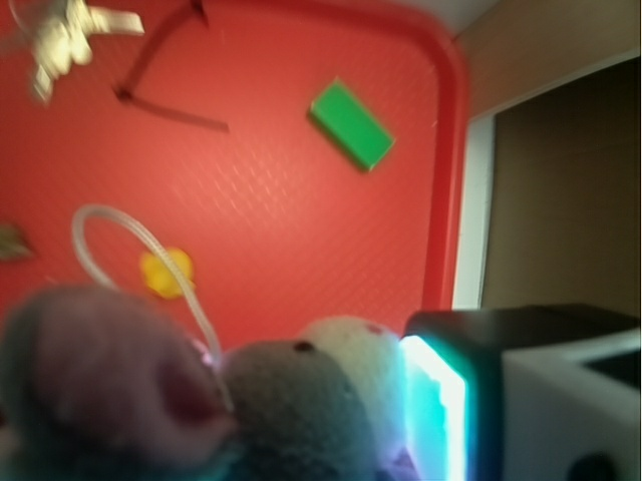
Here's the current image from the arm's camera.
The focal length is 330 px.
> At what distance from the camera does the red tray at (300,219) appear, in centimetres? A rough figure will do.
Around 25 cm.
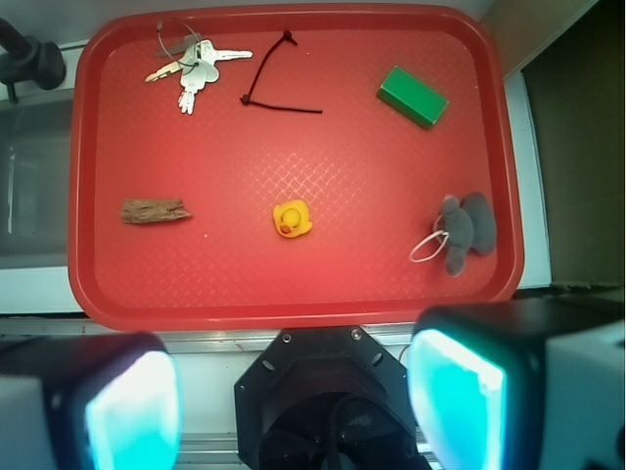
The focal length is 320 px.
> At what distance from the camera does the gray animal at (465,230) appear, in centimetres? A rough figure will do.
Around 29 cm.
